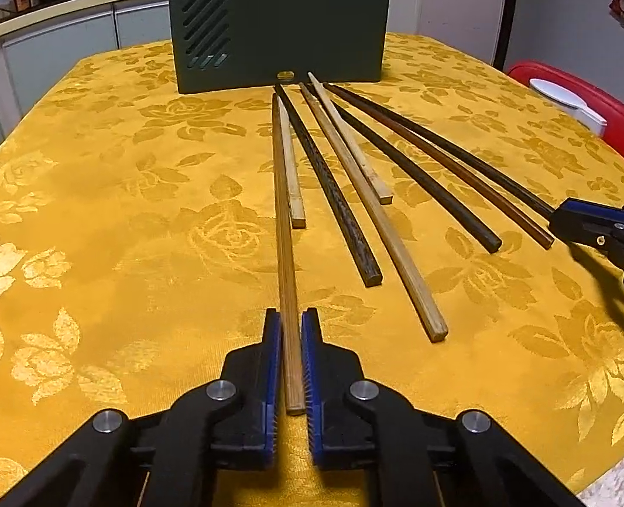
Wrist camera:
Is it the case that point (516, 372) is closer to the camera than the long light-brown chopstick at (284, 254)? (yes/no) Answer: Yes.
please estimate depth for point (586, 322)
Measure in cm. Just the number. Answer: 13.9
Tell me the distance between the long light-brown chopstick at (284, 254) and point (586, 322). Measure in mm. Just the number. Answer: 155
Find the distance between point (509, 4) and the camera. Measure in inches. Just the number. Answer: 61.2
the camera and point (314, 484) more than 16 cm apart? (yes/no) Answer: No.
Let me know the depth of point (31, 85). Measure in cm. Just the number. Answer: 73.2
